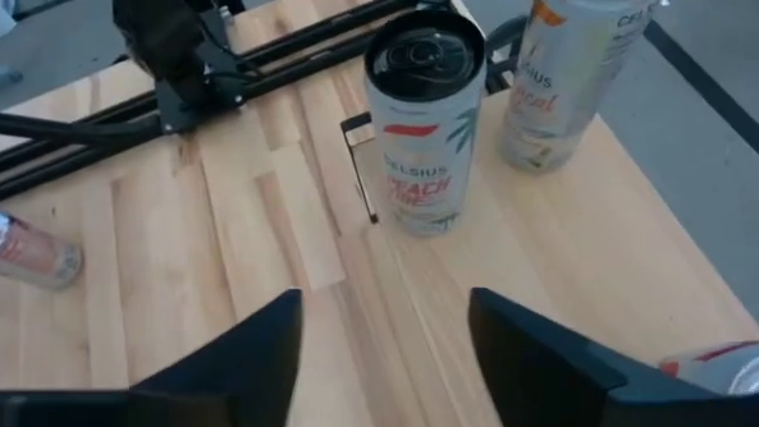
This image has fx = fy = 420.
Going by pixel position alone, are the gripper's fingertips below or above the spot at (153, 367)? above
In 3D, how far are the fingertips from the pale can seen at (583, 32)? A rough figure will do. approximately 18 centimeters
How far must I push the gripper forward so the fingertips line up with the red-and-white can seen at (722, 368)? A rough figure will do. approximately 3 centimeters
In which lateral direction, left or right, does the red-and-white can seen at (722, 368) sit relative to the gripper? right
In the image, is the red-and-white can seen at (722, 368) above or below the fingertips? below
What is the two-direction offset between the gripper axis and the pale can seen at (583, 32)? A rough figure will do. right 10 centimeters, up 8 centimeters
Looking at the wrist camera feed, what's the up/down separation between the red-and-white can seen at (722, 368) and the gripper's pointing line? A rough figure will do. down 5 centimeters
